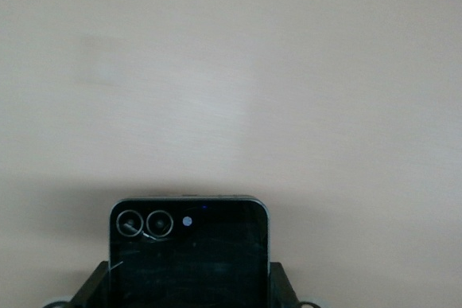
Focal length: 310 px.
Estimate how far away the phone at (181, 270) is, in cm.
13.5
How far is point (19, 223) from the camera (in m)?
0.176
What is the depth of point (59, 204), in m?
0.178
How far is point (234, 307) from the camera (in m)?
0.132
